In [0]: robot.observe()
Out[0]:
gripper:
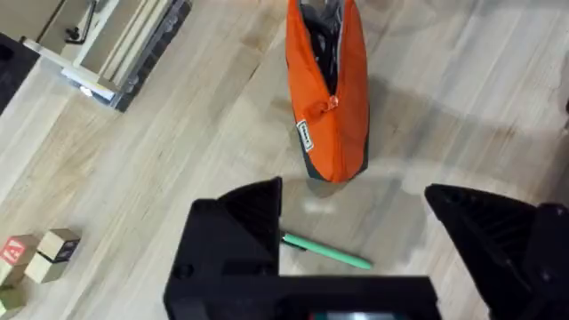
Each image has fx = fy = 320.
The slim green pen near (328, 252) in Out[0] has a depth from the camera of 16.1 inches.
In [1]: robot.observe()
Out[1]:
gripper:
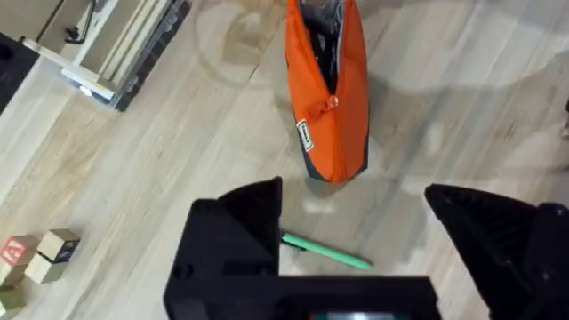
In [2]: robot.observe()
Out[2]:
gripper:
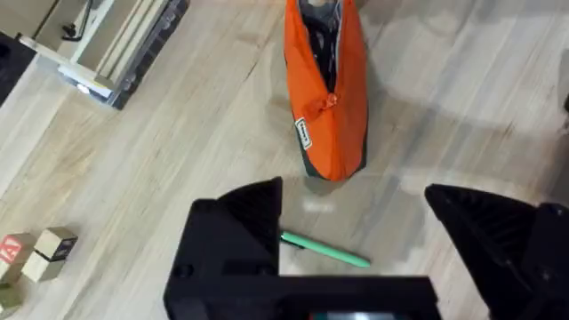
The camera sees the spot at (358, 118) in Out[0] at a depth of 14.9 inches.
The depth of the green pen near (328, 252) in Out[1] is 16.1 inches.
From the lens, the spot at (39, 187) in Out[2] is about 18.5 inches away.
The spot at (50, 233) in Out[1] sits 16.8 inches from the camera.
